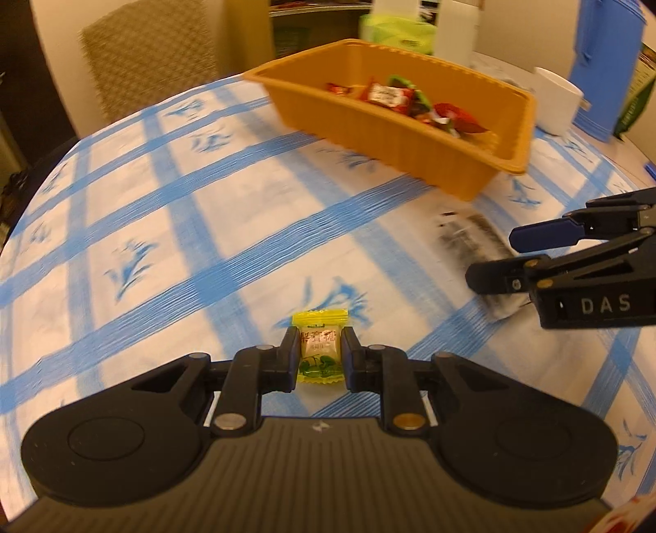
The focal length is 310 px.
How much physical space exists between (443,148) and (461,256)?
81mm

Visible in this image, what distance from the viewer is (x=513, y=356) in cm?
16.3

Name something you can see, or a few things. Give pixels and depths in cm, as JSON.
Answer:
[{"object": "white mug", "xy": [559, 99], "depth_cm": 28.6}, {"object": "blue-checked tablecloth", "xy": [229, 229], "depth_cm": 23.0}, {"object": "small yellow-wrapped candy", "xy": [320, 352], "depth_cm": 14.1}]

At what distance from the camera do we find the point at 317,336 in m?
0.15

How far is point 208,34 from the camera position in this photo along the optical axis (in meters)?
0.79

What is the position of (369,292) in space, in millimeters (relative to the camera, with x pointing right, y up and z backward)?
(32, -21, -195)

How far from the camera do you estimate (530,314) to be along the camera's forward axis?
17.9 cm

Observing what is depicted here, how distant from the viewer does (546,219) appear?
23.4 cm

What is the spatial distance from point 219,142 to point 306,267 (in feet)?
0.64

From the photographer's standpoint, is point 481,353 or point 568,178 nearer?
point 481,353

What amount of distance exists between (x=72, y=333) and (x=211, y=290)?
0.13m

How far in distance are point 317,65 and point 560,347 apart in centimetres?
39.3

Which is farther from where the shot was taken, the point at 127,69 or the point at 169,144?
the point at 127,69

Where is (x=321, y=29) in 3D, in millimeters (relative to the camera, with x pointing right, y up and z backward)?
(6, 1046, -1105)

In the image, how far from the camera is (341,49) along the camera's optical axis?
0.35 metres

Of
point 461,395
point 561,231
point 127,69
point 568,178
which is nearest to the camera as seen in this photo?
point 461,395

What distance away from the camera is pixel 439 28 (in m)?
0.37

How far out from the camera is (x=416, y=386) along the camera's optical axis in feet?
0.24
